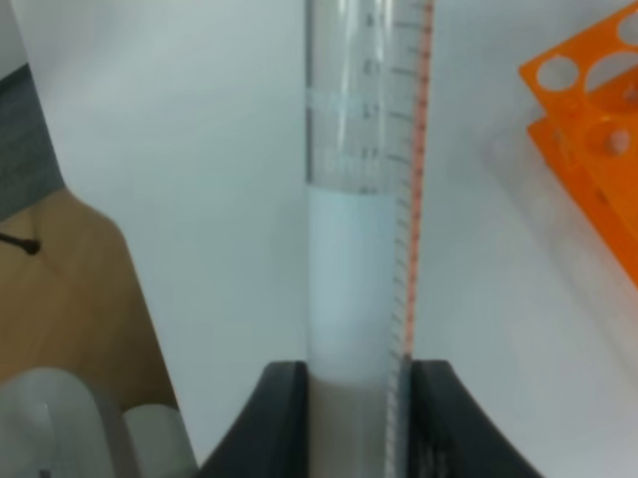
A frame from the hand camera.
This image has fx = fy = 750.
Quick one: depth of the test tube @ (363,237)? Answer: 9.3 cm
Quick one: depth of the surface at (346,77)? Answer: 8.7 cm
Quick one: depth of the surface at (170,328)? Answer: 39.7 cm
Quick one: depth of the surface at (451,390)? Answer: 9.8 cm
Quick one: depth of the surface at (399,199)? Answer: 9.2 cm
Quick one: depth of the surface at (556,289)? Answer: 34.0 cm
